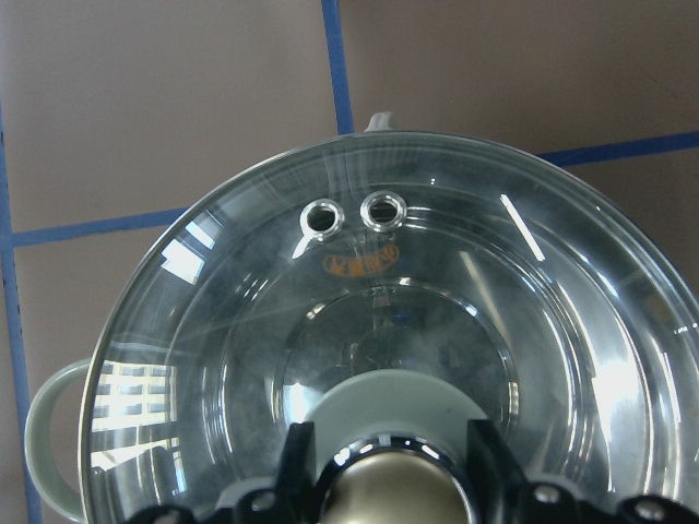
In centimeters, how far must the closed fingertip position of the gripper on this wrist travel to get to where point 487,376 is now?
7.4

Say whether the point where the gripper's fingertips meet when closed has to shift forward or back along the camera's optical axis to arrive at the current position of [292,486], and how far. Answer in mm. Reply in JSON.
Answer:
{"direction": "back", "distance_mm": 42}

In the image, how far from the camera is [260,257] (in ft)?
0.718

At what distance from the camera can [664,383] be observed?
0.186m

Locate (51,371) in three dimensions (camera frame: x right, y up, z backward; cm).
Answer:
(-20.7, -7.7, -34.2)

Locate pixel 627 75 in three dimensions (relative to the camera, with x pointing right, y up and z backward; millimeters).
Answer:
(170, 115, -315)

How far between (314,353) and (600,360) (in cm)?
11.8

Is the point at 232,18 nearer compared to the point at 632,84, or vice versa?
the point at 632,84

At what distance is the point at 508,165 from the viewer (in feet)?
0.630

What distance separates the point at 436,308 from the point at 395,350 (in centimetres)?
2.6

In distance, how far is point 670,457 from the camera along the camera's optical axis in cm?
18.6

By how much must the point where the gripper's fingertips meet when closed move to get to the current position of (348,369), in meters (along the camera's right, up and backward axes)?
(-0.014, 0.011, -0.062)

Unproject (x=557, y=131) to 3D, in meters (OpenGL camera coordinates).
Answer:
(0.127, 0.080, -0.317)

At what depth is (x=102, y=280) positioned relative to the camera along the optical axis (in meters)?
0.341

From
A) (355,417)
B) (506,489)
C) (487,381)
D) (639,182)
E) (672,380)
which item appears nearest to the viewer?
(506,489)

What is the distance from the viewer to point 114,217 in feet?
1.121

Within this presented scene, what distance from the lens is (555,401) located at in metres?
0.210

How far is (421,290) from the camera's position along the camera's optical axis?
22.2 centimetres

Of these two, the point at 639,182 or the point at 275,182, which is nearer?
the point at 275,182

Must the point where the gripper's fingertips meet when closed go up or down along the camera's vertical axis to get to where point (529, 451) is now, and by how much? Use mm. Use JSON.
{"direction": "down", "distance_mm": 21}

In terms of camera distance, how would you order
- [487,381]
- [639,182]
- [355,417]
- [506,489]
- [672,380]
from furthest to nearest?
[639,182] → [487,381] → [672,380] → [355,417] → [506,489]

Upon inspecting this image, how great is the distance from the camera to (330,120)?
331 mm

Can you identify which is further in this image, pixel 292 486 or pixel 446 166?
pixel 446 166

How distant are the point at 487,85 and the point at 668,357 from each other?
204mm

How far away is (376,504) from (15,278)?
32.8cm

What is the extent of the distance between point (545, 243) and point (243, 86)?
230 millimetres

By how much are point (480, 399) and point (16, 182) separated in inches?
13.28
